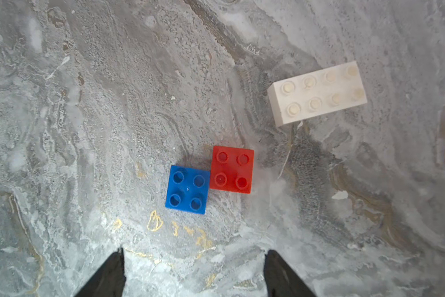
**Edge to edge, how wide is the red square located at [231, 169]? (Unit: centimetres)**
approx. 3.2 centimetres

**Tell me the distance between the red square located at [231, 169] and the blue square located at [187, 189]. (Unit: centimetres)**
approx. 3.8 centimetres

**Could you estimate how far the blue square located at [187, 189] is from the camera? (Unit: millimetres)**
approx. 167 millimetres

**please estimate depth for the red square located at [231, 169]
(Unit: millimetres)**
approx. 165 millimetres

